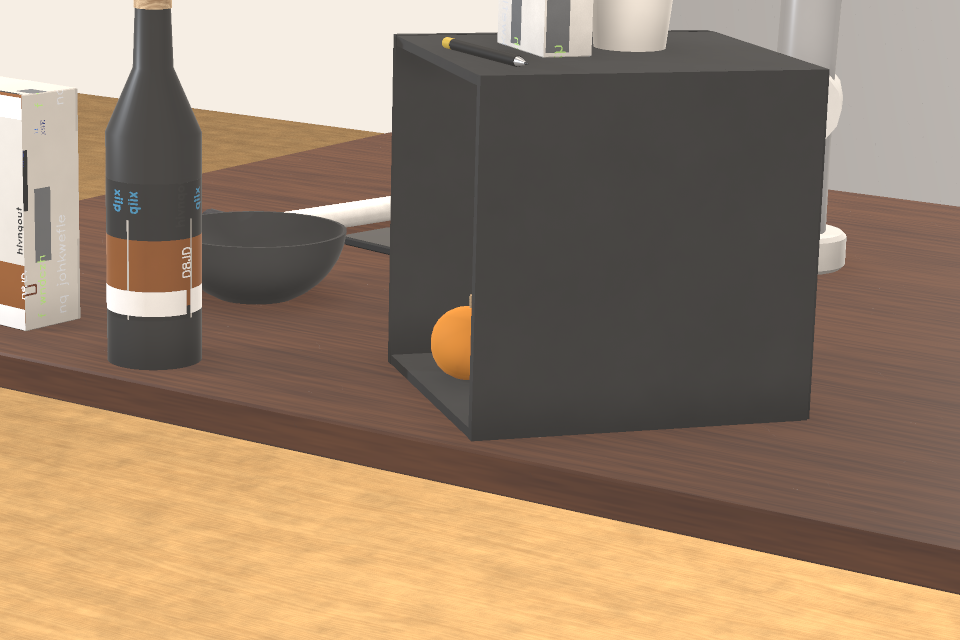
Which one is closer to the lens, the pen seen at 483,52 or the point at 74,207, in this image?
pen seen at 483,52
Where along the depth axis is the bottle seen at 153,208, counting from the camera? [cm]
195
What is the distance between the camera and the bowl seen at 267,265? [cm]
216
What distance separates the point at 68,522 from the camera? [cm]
396
